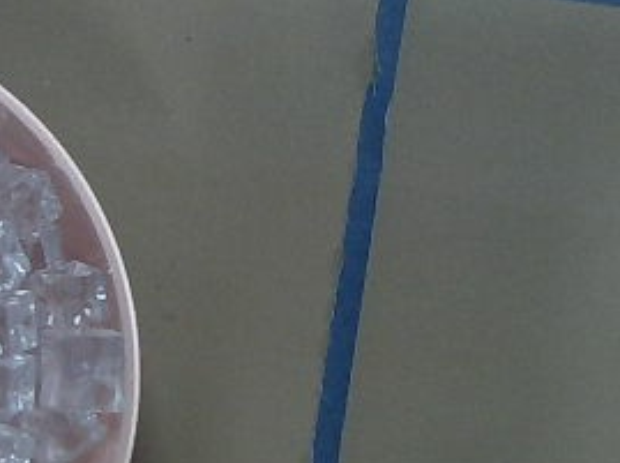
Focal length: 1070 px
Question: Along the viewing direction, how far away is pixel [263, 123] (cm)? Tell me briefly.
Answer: It's 38.6 centimeters away.

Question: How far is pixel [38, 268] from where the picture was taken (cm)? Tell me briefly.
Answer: It's 34.1 centimeters away.

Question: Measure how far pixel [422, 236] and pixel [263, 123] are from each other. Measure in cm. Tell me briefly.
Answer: approx 7.1 centimeters

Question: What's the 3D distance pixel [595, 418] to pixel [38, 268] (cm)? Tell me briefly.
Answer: roughly 20.0 centimeters

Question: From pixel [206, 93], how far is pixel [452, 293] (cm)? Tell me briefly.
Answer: I'd say 11.5 centimeters.

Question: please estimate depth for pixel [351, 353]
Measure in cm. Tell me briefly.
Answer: Looks like 38.2 centimeters.

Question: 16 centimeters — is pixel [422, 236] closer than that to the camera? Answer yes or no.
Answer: no

